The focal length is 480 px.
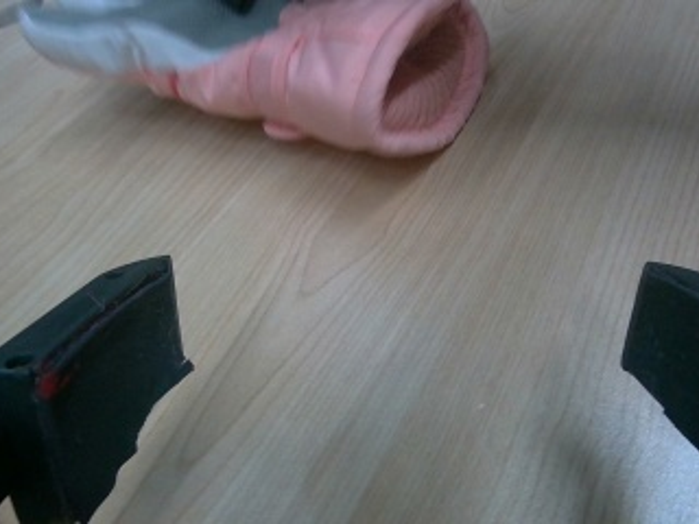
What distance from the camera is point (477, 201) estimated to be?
161mm

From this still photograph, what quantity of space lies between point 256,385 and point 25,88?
27.6cm

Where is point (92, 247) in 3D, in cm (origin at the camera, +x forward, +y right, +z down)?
(19.1, -10.2, -0.6)

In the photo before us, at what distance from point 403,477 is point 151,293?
0.241 ft

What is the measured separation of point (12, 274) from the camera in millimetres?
192

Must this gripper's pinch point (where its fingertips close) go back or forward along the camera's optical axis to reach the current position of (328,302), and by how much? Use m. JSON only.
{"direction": "forward", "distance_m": 0.037}

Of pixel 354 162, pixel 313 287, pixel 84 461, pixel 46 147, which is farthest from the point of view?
pixel 46 147

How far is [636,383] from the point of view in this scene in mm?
115

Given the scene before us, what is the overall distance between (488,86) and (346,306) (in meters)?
0.117

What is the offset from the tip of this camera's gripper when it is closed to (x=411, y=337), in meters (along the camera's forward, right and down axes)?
(0.023, 0.006, 0.014)

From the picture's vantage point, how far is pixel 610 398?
0.114 metres

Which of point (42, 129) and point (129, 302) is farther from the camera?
point (42, 129)

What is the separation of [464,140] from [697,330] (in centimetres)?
12.2

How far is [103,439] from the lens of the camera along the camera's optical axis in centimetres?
7.0

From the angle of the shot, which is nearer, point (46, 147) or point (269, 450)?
point (269, 450)

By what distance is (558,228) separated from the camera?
0.147 m

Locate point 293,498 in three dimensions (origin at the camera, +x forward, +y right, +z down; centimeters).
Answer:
(11.7, -1.4, 5.9)

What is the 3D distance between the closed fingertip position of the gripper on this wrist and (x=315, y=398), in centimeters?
4.1

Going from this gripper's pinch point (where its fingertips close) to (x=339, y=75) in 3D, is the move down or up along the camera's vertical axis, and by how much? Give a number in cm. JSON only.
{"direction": "up", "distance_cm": 6.9}

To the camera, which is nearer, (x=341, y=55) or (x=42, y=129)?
(x=341, y=55)

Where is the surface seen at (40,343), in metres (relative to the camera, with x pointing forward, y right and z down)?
(0.063, -0.041, 0.011)

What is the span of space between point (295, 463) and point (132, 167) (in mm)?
161

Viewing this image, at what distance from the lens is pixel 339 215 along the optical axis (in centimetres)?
17.2

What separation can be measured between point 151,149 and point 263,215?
0.082 m

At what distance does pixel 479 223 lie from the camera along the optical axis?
15.5 centimetres

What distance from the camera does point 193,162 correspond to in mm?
211

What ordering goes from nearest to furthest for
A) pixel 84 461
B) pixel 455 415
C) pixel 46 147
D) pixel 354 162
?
1. pixel 84 461
2. pixel 455 415
3. pixel 354 162
4. pixel 46 147
